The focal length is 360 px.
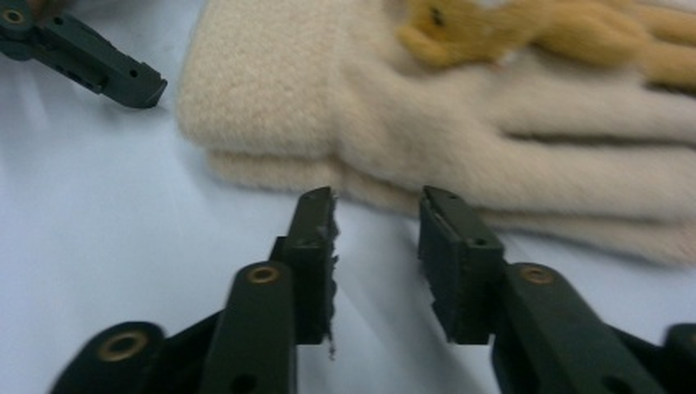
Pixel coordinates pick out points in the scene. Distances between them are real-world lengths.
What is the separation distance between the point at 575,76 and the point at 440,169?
49 millimetres

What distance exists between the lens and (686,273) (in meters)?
0.110

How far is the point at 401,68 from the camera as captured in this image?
0.342 feet

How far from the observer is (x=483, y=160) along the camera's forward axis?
9.7cm

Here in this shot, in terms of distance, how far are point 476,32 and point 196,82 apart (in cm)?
8.4

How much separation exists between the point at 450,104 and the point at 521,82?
0.022 m

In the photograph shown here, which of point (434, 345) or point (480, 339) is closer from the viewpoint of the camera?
point (480, 339)

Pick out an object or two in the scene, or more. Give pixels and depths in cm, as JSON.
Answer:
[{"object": "glove", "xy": [460, 105], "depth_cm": 9.7}]

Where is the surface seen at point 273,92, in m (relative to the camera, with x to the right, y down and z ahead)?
(-0.022, -0.031, 0.107)

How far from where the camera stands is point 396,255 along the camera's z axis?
12.0 cm

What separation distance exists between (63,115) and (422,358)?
0.183 metres

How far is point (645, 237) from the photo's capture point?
10.6 centimetres

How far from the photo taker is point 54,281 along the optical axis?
0.124m

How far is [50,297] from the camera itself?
121 mm

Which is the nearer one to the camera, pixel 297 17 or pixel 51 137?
pixel 297 17

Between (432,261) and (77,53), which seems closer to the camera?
(432,261)

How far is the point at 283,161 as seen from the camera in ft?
0.398

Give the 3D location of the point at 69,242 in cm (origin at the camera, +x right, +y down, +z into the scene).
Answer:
(-10.2, 1.7, 13.1)
